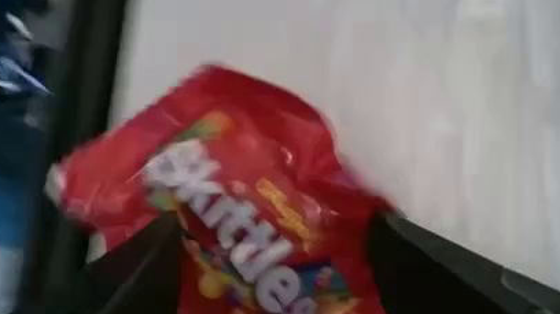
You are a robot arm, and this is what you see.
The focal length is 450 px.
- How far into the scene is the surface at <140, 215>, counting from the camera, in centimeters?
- approximately 10.4 centimeters
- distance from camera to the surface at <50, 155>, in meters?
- approximately 0.138 meters
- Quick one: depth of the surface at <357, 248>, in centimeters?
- approximately 10.4 centimeters
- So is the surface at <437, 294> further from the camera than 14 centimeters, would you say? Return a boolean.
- false
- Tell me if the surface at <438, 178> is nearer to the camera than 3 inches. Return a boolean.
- false
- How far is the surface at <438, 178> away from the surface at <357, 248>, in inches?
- approximately 1.4 inches
